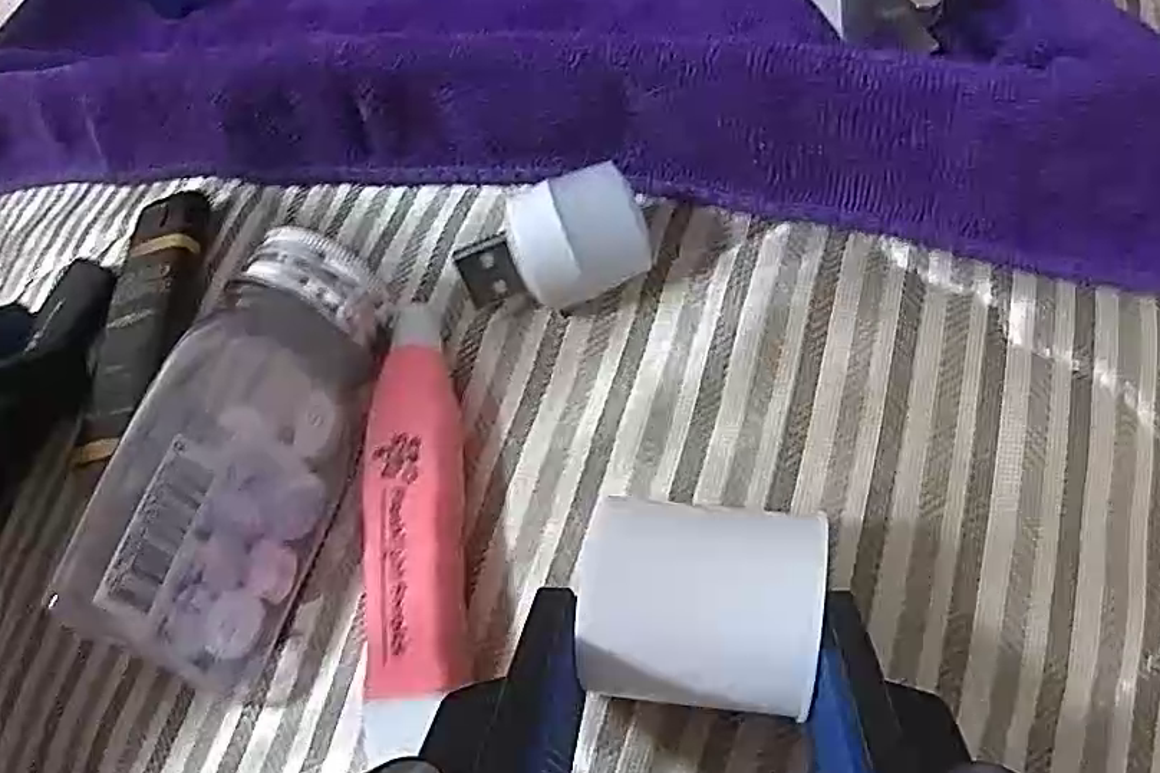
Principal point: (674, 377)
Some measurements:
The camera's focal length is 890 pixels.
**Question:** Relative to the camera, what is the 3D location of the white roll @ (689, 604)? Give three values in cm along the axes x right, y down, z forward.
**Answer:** -0.1, 2.6, 10.8

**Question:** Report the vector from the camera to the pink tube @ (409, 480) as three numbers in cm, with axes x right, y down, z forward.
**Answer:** -4.7, 1.4, 14.0

